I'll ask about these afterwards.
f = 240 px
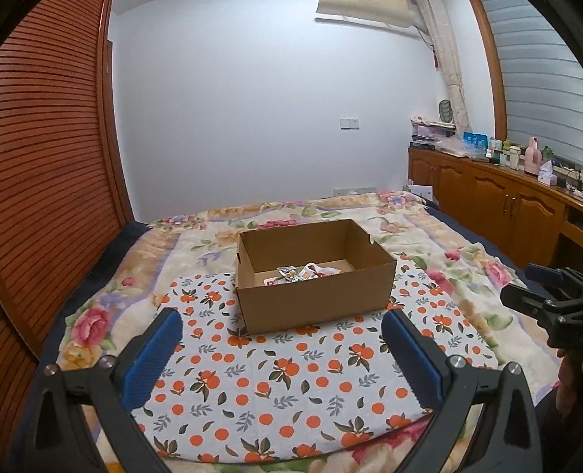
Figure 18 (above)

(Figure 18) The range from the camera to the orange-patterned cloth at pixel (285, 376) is 35 centimetres.
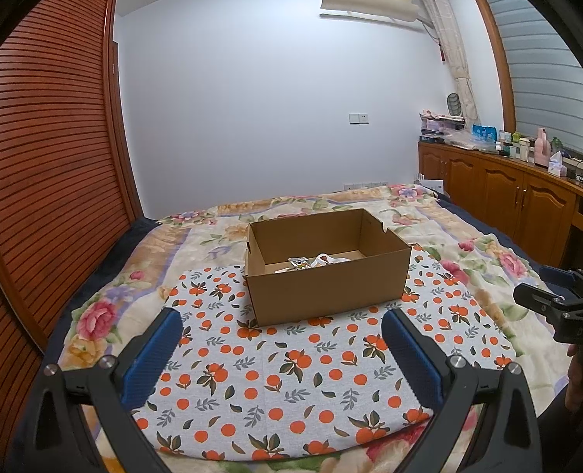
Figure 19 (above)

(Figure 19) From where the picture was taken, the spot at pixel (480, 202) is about 124 centimetres away.
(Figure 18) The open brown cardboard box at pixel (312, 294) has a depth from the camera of 42 centimetres.
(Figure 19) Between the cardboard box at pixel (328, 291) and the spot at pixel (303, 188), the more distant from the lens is the spot at pixel (303, 188).
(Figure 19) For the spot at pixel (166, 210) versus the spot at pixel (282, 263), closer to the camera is the spot at pixel (282, 263).
